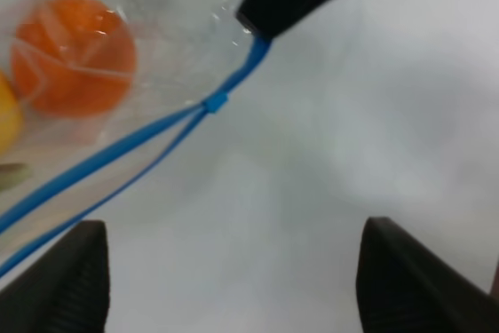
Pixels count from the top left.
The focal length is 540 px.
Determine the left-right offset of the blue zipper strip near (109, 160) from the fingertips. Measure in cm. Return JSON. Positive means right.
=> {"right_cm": -7.0}
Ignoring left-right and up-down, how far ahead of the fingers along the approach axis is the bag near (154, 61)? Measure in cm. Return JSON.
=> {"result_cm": 25.4}
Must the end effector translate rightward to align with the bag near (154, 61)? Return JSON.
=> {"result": false}
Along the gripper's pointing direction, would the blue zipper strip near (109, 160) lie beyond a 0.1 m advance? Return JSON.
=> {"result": true}
